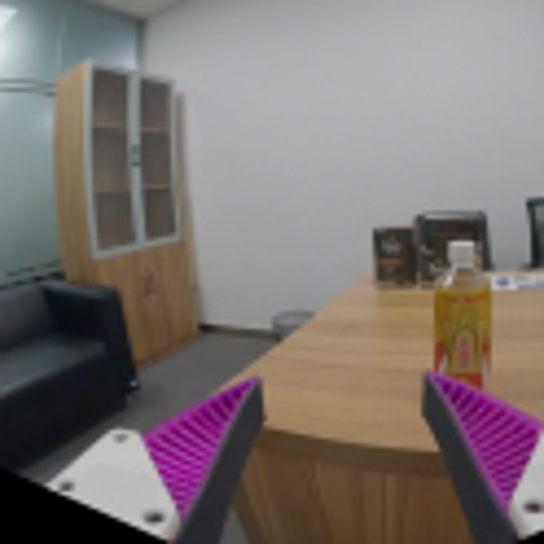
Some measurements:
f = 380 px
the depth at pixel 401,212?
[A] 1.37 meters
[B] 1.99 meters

[B] 1.99 meters

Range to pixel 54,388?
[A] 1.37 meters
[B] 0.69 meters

[A] 1.37 meters

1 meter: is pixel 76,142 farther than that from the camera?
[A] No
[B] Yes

[B] Yes

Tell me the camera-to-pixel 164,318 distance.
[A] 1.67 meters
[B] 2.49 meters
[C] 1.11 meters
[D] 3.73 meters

[B] 2.49 meters

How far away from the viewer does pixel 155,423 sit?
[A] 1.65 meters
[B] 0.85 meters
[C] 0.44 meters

[A] 1.65 meters

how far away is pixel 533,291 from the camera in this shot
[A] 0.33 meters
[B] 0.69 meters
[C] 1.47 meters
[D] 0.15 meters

[B] 0.69 meters

